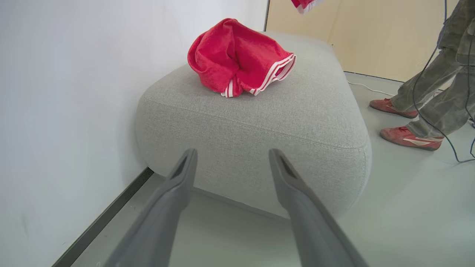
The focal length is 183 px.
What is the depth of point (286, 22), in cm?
155.6
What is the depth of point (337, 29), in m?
1.488
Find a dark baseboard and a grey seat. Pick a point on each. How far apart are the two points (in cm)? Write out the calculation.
Dark baseboard: pixel (108, 214), depth ≈ 48.6 cm
Grey seat: pixel (260, 122), depth ≈ 35.4 cm
Difference across the image ≈ 47.1 cm
Depth difference = 48.6 - 35.4 = 13.2 cm
Straight-line distance = √(difference across the image² + depth difference²) = √(47.1² + 13.2²) = 48.9 cm
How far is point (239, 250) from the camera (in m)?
0.461
